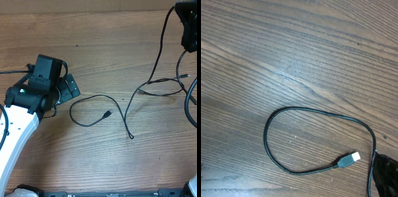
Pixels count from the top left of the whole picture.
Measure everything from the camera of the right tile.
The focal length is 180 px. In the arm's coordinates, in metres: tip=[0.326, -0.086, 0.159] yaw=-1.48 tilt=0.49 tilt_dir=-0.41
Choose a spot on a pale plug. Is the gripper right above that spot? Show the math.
Pale plug: at (349, 158)
Where the gripper would land: (260, 118)
Error right in the image: about 0.144 m
Error up in the image: about -0.070 m
Image right, in the arm's axes = (cos(yaw), sin(yaw)) = (cos(-1.48), sin(-1.48)) = (0.091, -0.996)
Image up, in the arm's axes = (-sin(yaw), cos(yaw)) = (0.996, 0.091)
Move = error right * image right + error up * image up = 0.144 * (0.091, -0.996) + (-0.070) * (0.996, 0.091) = (-0.057, -0.150) m
Target = tip + move = (0.326, -0.086) + (-0.057, -0.150) = (0.269, -0.236) m
Length of the move = sqrt((-0.057)^2 + (-0.150)^2) = 0.160 m
Lined up (within 0.02 m)? 0.160 >= 0.02, so no
